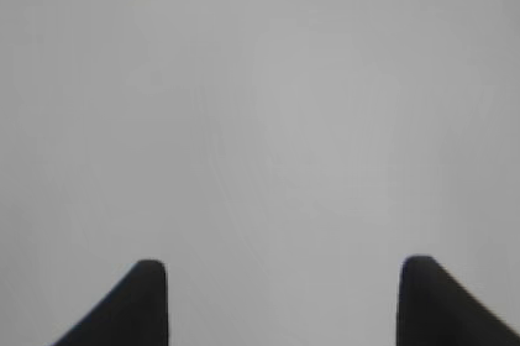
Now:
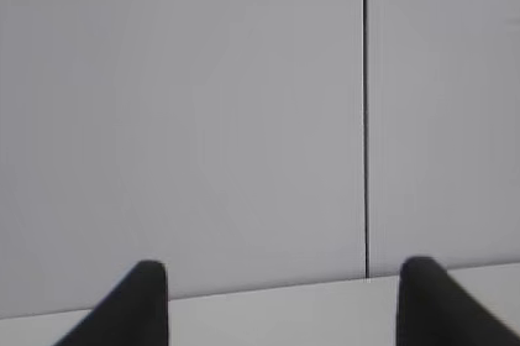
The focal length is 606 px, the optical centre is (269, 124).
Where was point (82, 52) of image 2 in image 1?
out of view
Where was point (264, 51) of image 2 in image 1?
out of view
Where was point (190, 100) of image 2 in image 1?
out of view
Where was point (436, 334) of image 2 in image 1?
on the gripper
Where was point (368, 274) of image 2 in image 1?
out of view
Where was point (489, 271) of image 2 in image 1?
out of view
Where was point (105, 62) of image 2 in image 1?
out of view
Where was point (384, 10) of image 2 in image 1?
out of view
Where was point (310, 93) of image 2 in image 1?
out of view
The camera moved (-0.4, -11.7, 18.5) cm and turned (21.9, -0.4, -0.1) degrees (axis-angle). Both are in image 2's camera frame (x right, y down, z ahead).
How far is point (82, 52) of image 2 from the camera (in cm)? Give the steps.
Same point in image 1: out of view, so can't triangulate
Depth ≈ 44.7 cm
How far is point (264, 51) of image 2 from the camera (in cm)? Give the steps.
Same point in image 1: out of view, so can't triangulate
Depth ≈ 45.4 cm
